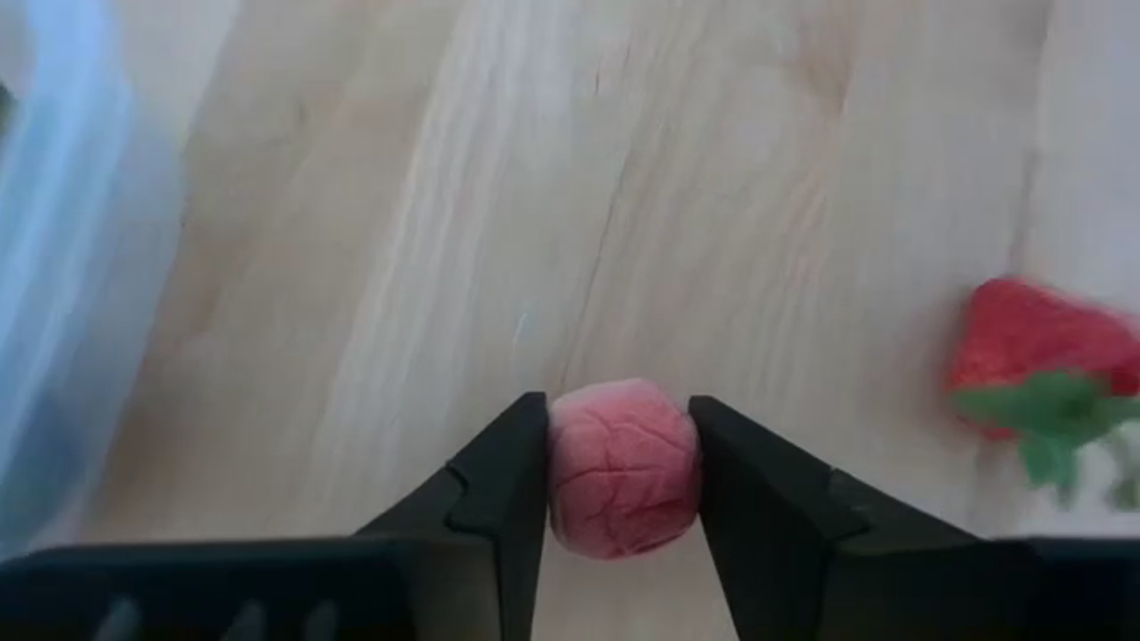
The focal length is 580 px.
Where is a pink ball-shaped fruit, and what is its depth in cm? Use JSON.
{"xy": [624, 433], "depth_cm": 9.1}
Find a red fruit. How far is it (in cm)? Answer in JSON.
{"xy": [1039, 332], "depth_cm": 10.7}
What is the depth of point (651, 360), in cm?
12.6
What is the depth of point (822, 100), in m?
0.137
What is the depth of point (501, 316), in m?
0.125
